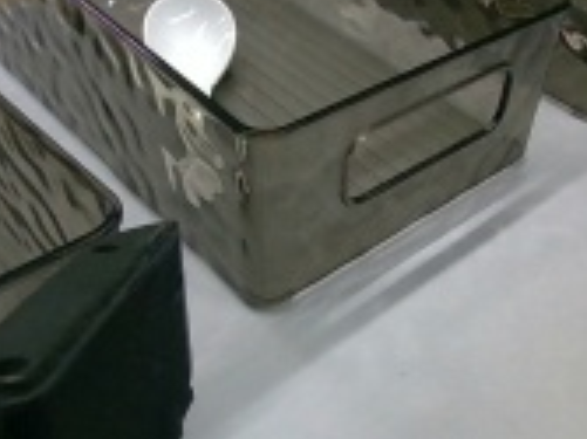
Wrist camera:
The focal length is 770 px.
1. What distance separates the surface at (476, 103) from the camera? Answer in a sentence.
Its depth is about 348 mm.
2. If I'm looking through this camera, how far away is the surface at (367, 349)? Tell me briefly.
257 mm from the camera.
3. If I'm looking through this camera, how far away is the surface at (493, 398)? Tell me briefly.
Maybe 241 mm.
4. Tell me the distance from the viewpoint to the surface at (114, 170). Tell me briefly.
About 316 mm from the camera.
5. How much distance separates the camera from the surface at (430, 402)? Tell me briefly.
Around 241 mm.
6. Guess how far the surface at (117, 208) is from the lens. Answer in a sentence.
It's 192 mm away.
